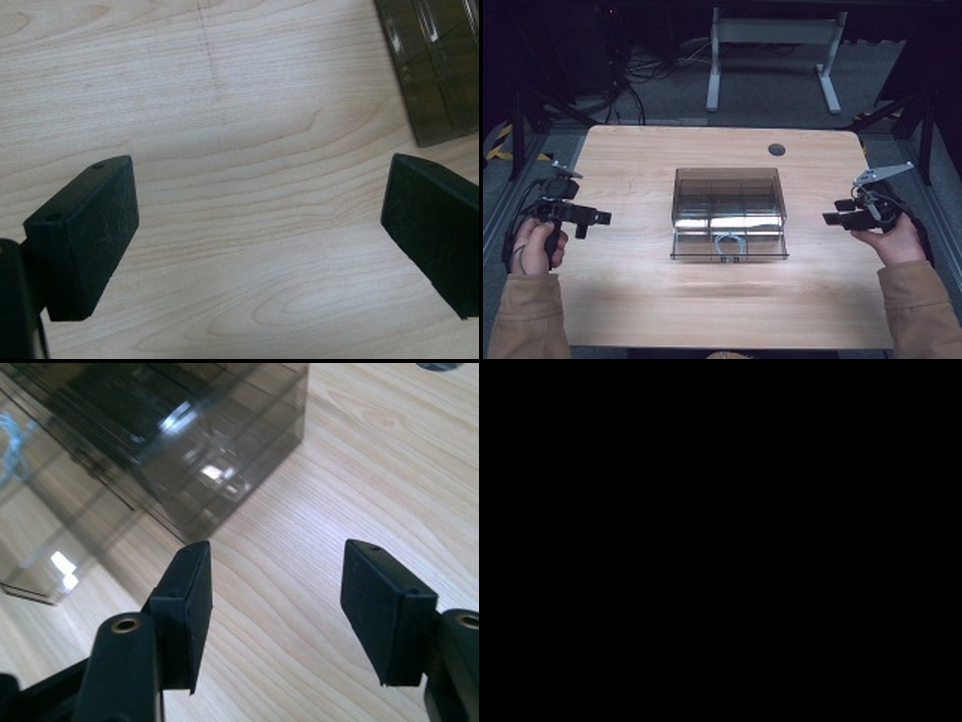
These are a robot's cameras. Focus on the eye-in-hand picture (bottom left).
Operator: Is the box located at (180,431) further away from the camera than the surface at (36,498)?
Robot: no
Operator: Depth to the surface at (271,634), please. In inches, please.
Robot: 8.5 in
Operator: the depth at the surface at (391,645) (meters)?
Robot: 0.073 m
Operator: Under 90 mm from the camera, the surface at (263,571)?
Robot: no
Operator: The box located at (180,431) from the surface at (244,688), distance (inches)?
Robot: 6.2 in
